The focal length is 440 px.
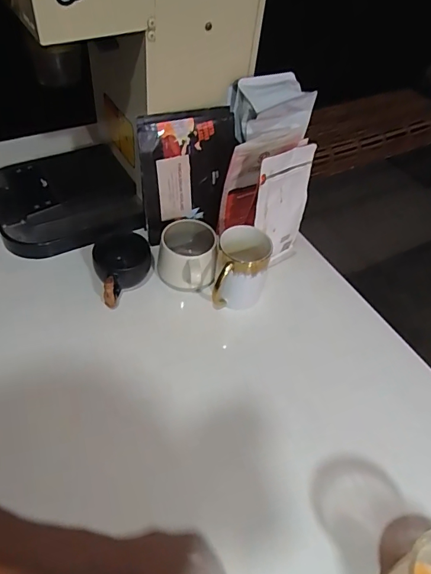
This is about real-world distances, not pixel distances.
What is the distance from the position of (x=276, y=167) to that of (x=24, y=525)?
1.582 feet

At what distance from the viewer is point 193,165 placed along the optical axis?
615 mm

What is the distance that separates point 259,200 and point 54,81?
301 mm

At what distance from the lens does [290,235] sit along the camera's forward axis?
665 mm

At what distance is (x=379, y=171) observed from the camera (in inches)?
78.05

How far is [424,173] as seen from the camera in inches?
80.00

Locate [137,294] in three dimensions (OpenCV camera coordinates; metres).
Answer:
(-0.112, 0.011, 0.630)

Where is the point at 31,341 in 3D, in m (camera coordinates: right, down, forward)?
(-0.247, 0.073, 0.586)

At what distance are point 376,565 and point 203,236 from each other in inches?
17.01

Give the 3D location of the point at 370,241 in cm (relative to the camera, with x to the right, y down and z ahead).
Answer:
(73.5, -21.8, 209.2)

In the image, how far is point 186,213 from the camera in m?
0.66

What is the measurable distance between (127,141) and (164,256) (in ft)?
0.80

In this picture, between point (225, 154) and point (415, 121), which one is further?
point (415, 121)

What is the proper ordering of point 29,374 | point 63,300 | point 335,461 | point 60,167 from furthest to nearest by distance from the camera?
point 60,167, point 63,300, point 29,374, point 335,461

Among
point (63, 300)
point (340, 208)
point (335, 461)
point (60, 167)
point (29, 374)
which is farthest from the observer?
point (340, 208)

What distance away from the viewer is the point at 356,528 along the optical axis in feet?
1.51

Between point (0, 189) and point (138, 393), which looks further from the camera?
point (0, 189)

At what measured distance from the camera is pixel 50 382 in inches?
22.17

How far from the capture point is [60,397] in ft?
1.82

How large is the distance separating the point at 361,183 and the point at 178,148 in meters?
1.57

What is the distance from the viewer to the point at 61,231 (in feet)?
2.14

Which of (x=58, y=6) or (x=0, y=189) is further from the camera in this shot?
(x=0, y=189)

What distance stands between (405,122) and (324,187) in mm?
404
